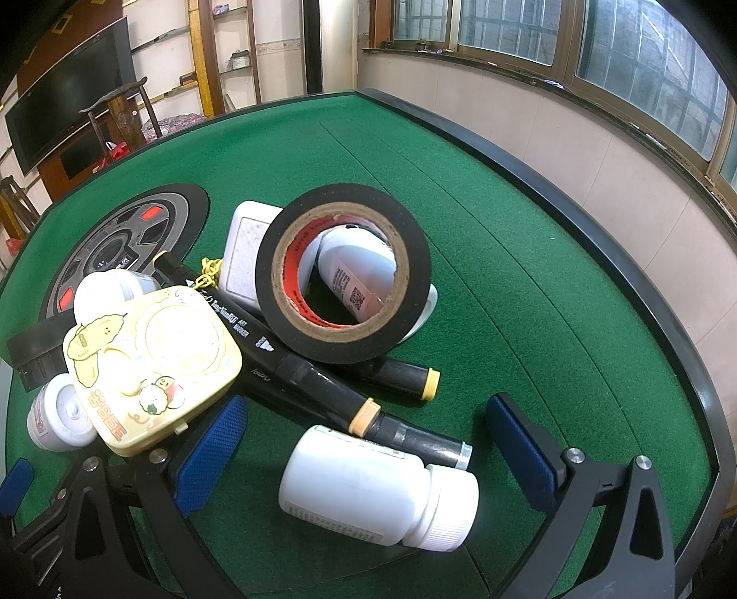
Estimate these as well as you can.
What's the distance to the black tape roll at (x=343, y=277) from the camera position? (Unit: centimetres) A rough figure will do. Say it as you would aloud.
Twelve centimetres
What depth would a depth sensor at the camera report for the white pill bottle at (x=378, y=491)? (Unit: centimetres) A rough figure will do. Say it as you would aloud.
Seven centimetres
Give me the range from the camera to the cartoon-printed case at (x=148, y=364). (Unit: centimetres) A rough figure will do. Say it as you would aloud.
Eight centimetres
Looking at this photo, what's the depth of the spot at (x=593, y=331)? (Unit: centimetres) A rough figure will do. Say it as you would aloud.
Fourteen centimetres
